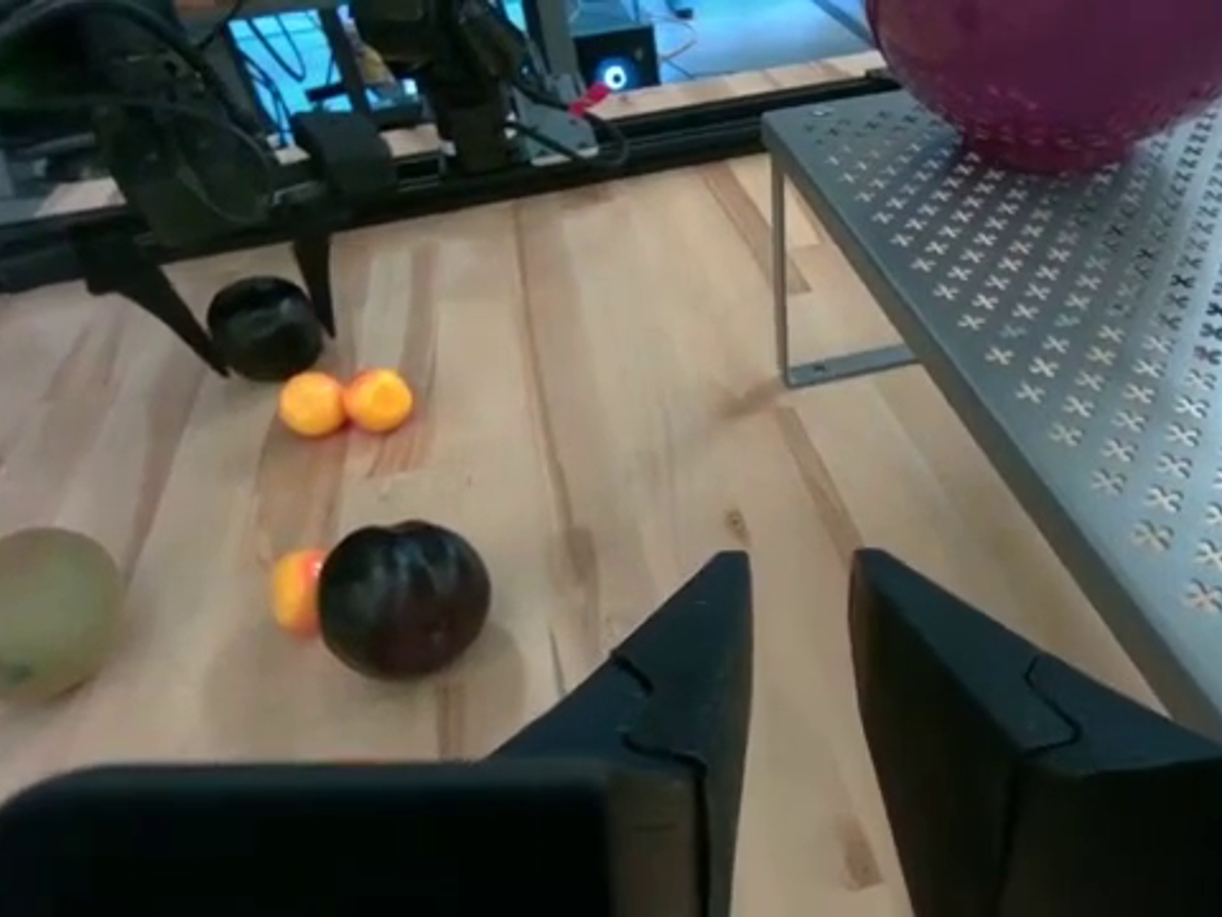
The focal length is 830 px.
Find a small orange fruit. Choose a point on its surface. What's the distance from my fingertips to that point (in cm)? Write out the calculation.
Where the fingertips would meet: at (816, 598), depth ≈ 10.9 cm
Small orange fruit: at (311, 396), depth ≈ 41.5 cm
Forward = object depth - fingertip depth = 41.5 - 10.9 = 30.6 cm
Right of the fingertips ≈ -22.5 cm
Down from the fingertips ≈ -5.0 cm
Straight-line distance = √(forward² + right² + down²) = √(30.6² + (-22.5)² + (-5.0)²) = 38.3 cm
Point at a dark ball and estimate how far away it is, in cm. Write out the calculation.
Position in the image: (406, 587)
Edges: (319, 599), (490, 599)
Span in the image = 490 - 319 = 171 px
Actual span ≈ 5.8 cm
Distance from the camera = focal length · actual span / span in the image = 830 · 5.8 / 171 = 28.2 cm
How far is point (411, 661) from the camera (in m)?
0.290
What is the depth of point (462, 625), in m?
0.298
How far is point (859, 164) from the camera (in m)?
0.306
